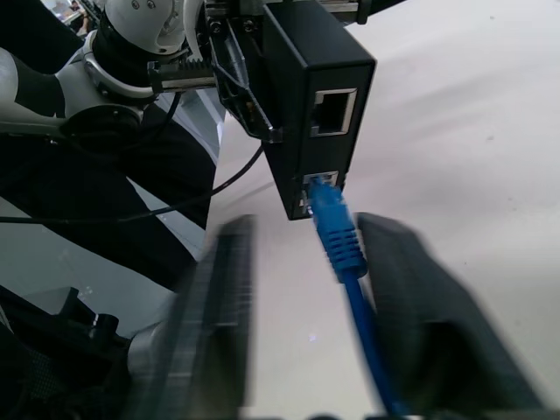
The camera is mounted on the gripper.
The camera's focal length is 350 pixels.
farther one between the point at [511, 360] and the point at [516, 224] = point at [516, 224]
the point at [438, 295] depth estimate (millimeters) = 65
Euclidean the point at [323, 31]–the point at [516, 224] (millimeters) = 154
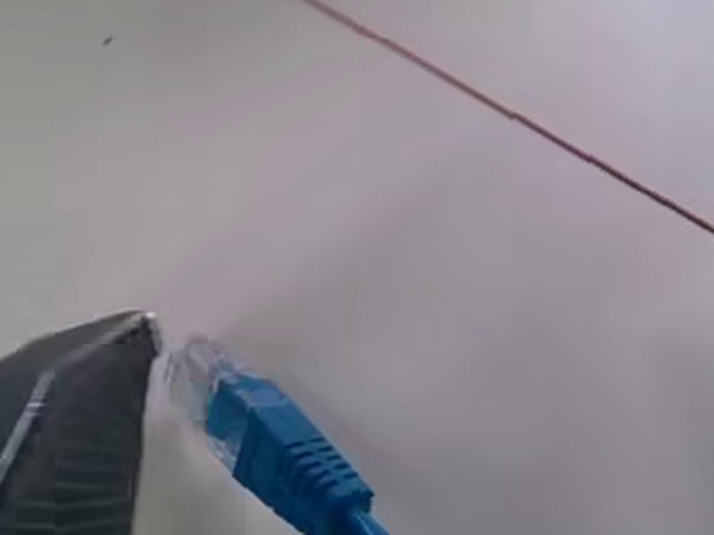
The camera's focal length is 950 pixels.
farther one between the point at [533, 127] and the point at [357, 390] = point at [533, 127]
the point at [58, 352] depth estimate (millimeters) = 83
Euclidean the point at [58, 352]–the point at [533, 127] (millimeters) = 109
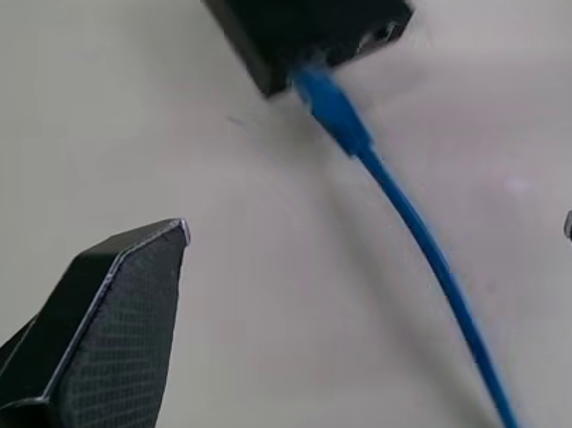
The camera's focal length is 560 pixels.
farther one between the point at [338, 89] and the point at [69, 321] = point at [338, 89]
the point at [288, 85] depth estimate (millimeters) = 187
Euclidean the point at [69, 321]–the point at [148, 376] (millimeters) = 19
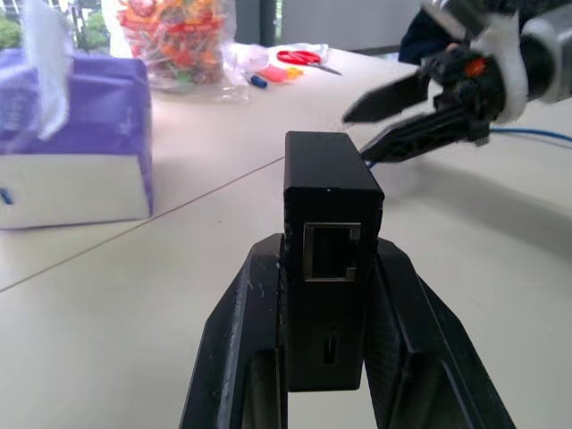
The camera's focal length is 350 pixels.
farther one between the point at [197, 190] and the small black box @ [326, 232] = point at [197, 190]
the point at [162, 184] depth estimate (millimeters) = 288
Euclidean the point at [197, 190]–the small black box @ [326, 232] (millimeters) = 227
